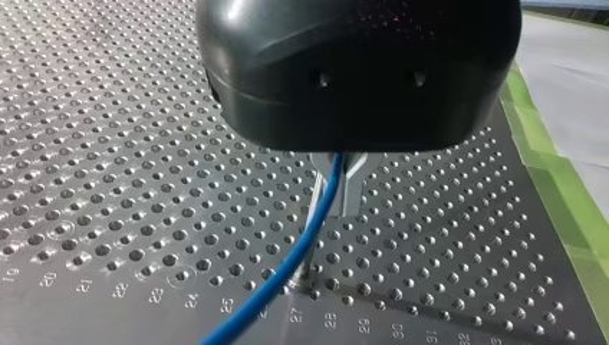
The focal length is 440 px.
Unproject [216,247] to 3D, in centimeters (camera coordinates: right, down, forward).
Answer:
(-5.9, 3.9, 27.7)

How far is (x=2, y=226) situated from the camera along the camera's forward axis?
26.4 centimetres

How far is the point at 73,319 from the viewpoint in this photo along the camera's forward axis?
229 mm

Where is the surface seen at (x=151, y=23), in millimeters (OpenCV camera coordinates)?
(-175, -180, 487)

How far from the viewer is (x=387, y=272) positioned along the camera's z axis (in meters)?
0.28

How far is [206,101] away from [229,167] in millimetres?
92

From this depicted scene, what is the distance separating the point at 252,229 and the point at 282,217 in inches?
0.95

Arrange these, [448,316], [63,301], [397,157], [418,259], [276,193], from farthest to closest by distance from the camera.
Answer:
[397,157]
[276,193]
[418,259]
[448,316]
[63,301]

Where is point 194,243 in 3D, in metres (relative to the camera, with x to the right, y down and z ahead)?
(-0.073, 0.036, 0.277)

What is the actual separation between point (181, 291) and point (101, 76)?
0.24 meters

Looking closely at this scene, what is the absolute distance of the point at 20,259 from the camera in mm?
250

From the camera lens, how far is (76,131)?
1.106 ft

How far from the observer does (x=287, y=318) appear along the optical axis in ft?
0.82

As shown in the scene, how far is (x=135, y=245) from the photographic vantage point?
10.60 inches

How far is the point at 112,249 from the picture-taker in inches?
10.41

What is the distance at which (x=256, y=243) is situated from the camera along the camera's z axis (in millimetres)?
284

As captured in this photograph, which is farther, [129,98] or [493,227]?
[129,98]

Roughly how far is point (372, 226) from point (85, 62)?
12.13 inches

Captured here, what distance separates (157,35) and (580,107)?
488mm

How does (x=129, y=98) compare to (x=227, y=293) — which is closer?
(x=227, y=293)

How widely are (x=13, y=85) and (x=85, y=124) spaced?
0.08 m

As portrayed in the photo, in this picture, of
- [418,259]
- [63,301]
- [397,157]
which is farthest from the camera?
[397,157]

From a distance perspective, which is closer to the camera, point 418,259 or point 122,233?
point 122,233
